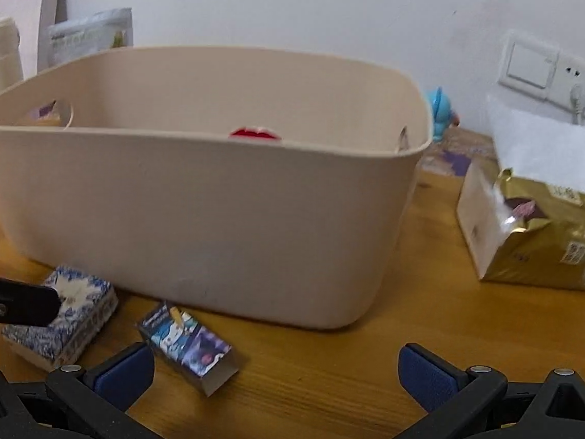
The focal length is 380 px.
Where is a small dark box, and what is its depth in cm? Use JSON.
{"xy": [189, 342], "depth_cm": 17.8}
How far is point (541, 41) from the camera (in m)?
0.395
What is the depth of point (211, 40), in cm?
53.7
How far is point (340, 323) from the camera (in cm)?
20.6
